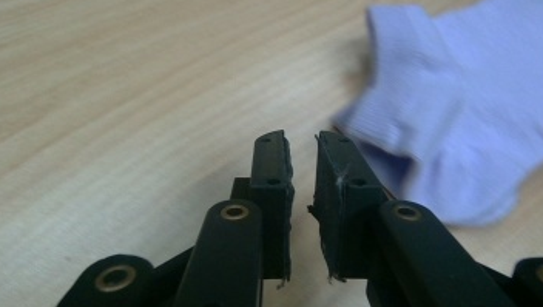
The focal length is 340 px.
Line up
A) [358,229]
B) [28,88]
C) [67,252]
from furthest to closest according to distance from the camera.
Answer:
[28,88] > [67,252] > [358,229]

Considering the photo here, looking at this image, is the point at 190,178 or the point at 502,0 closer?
the point at 190,178

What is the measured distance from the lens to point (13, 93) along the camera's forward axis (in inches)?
5.49

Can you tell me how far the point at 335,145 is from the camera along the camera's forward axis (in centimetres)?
8.7

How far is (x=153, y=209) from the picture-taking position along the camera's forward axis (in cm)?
12.3

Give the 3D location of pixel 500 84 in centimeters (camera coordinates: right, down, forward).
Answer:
(11.0, -3.3, 16.0)

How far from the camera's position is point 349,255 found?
75 millimetres

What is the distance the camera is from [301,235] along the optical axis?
0.124 meters

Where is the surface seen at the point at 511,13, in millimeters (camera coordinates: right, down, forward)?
(129, -76, 178)

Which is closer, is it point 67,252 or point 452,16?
point 67,252

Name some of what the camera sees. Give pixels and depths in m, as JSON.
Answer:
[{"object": "sock", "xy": [475, 104], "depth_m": 0.153}]

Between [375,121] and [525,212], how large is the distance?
0.233 feet

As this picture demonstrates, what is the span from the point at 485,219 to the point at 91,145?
156 mm

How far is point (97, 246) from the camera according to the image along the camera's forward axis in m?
0.116

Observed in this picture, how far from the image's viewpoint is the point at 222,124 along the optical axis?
142 millimetres

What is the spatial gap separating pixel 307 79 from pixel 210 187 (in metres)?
0.068

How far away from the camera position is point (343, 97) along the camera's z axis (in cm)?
15.4
